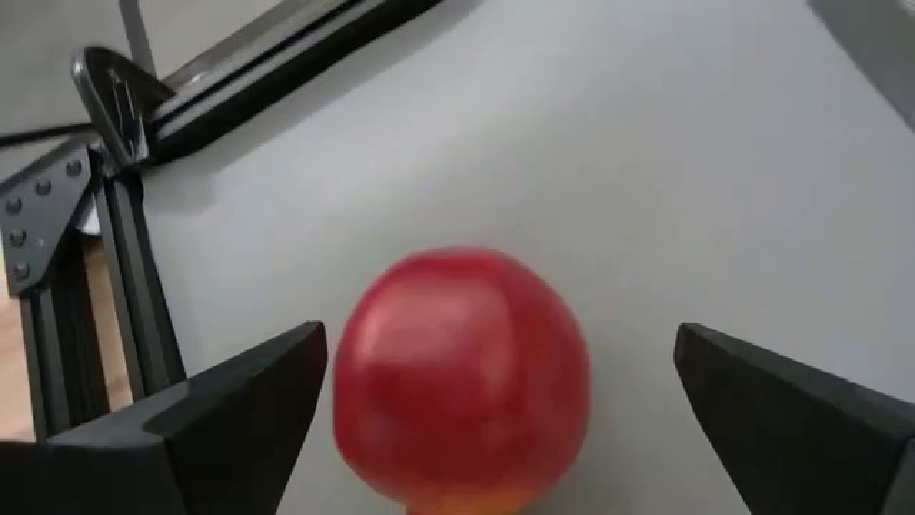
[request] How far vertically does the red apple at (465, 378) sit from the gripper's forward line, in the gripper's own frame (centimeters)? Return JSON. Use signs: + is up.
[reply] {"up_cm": -1.0}
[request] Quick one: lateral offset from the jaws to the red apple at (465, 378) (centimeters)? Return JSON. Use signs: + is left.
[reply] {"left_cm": 0.9}
